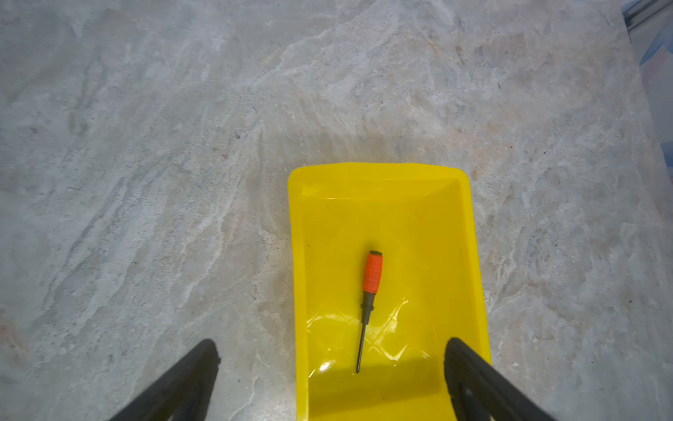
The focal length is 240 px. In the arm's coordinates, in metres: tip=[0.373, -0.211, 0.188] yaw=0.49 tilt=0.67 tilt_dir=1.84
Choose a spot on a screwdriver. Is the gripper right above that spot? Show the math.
Screwdriver: at (375, 259)
Going straight down, the gripper lands at: (309, 306)
Error right in the picture ≈ 0.077 m
Error up in the picture ≈ 0.035 m
Picture right, in the arm's axes = (cos(yaw), sin(yaw)) = (cos(0.49), sin(0.49)) = (0.882, 0.471)
Picture up, in the arm's axes = (-sin(yaw), cos(yaw)) = (-0.471, 0.882)
Move = error right × picture right + error up × picture up = 0.077 × (0.882, 0.471) + 0.035 × (-0.471, 0.882) = (0.051, 0.067) m
Goal = tip + move = (0.373, -0.211) + (0.051, 0.067) = (0.424, -0.144) m
Distance to move = √(0.051² + 0.067²) = 0.084 m
Lined up (within 0.02 m)? 0.084 ≥ 0.02, so no
